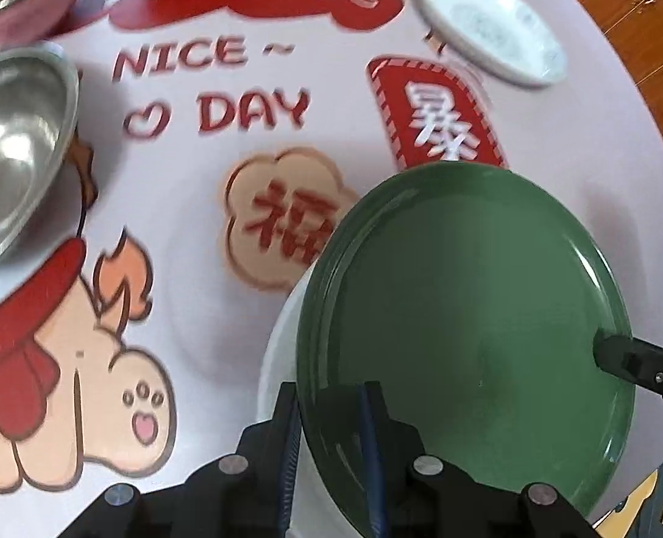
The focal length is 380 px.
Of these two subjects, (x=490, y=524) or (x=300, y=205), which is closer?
(x=490, y=524)

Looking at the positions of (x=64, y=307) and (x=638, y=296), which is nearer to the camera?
(x=64, y=307)

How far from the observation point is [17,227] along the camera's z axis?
0.384 ft

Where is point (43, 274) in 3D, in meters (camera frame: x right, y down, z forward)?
(-0.155, -0.001, 0.158)

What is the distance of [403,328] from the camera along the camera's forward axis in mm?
136

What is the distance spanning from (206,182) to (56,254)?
0.094 metres

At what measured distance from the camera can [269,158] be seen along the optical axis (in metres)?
0.208

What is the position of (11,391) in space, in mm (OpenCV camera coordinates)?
(-172, 61, 137)

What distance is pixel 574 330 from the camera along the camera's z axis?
154 mm

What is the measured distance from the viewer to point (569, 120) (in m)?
0.306

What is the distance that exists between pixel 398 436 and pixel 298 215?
14.0cm

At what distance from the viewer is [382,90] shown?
24.4cm

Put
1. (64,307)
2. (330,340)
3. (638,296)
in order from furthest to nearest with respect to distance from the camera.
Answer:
1. (638,296)
2. (64,307)
3. (330,340)

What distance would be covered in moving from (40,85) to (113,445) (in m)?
0.206

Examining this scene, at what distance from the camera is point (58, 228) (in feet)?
0.546

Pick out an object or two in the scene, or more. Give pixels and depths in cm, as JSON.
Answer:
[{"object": "green plate", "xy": [473, 338], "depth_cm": 14.2}, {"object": "table", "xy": [570, 130], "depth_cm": 30.1}, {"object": "white patterned plate", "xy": [491, 28], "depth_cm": 30.2}]

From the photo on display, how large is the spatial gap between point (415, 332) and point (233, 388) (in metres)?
0.093

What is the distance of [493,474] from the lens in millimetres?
128
